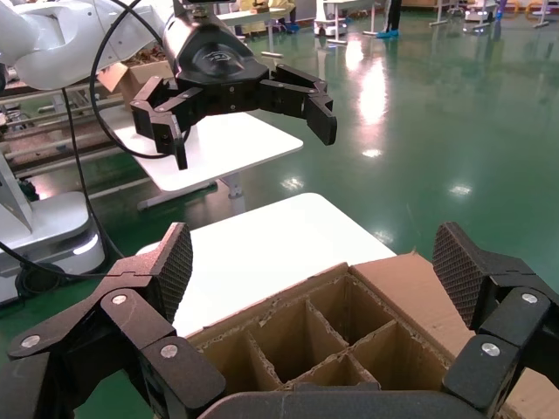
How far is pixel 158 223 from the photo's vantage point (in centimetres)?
239.1

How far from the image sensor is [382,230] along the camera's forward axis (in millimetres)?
2278

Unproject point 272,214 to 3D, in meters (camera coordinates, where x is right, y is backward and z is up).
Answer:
(-0.019, -1.142, -0.015)

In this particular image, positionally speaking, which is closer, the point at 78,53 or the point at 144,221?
the point at 78,53

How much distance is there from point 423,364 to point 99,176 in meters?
2.988

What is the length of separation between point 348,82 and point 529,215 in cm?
306.2

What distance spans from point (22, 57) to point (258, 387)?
544 millimetres

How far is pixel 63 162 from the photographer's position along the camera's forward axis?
7.425ft

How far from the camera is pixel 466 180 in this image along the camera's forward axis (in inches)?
106.22

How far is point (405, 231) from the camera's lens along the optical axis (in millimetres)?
2254

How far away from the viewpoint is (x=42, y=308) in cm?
189.6

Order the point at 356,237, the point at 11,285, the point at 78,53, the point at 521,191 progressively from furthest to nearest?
1. the point at 521,191
2. the point at 11,285
3. the point at 356,237
4. the point at 78,53

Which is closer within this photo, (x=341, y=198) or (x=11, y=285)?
(x=11, y=285)

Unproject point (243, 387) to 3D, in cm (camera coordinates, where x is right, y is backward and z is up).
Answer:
(-4.8, -50.8, -23.9)

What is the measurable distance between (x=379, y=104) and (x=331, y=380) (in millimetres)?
4036

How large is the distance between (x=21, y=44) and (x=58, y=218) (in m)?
1.629

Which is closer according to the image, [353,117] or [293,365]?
[293,365]

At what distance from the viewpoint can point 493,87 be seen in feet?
14.431

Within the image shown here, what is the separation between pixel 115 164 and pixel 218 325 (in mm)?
3003

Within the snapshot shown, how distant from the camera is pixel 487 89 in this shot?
14.329ft

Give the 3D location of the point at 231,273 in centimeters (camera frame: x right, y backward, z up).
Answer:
(-11.6, -93.6, -15.8)

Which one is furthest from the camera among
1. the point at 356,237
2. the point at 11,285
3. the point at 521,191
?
the point at 521,191

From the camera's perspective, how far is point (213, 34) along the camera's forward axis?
1.189ft
